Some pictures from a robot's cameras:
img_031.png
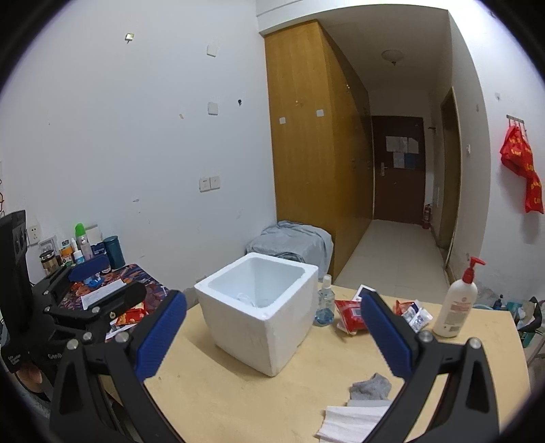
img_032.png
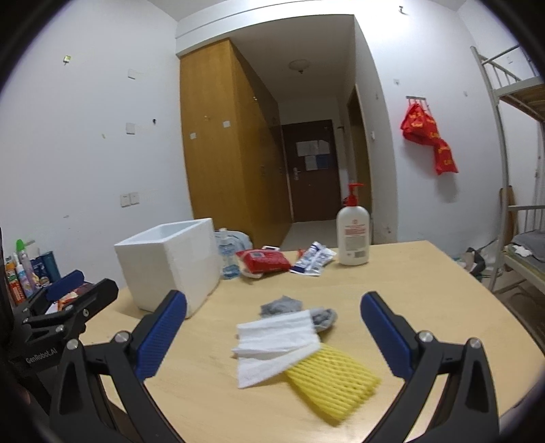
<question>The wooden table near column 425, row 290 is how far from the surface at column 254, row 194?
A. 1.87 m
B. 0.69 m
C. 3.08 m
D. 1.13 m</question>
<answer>A. 1.87 m</answer>
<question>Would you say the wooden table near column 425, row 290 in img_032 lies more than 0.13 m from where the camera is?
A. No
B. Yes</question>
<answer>B. Yes</answer>
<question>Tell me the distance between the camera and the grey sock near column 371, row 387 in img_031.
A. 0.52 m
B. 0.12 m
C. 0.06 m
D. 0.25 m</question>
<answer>D. 0.25 m</answer>
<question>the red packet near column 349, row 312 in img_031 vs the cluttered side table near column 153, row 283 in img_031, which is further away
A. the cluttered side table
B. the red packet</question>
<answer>A. the cluttered side table</answer>
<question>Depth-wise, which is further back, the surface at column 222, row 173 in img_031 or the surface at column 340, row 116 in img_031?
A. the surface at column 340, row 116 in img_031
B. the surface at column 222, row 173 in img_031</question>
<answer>A. the surface at column 340, row 116 in img_031</answer>
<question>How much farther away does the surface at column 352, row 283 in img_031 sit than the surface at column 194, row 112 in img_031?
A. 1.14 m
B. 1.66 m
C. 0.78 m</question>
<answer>C. 0.78 m</answer>
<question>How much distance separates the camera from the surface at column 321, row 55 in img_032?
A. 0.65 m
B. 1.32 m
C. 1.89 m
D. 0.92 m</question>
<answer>C. 1.89 m</answer>
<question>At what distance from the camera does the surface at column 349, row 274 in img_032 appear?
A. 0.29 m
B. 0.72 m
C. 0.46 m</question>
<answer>C. 0.46 m</answer>
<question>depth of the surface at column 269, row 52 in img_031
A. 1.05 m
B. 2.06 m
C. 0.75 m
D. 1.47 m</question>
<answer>D. 1.47 m</answer>
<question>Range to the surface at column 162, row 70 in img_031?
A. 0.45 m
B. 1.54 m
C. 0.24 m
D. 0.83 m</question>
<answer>D. 0.83 m</answer>
